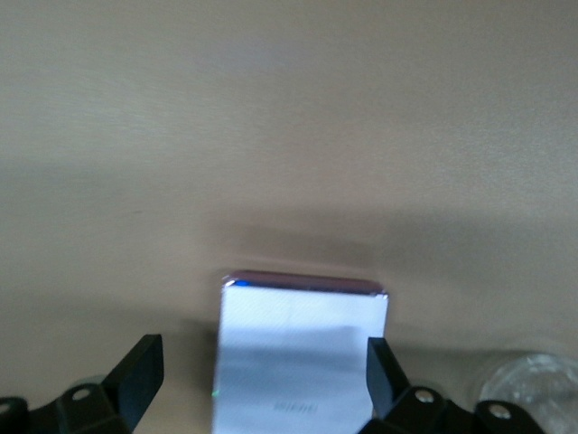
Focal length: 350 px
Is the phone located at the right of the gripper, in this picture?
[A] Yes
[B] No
[A] Yes
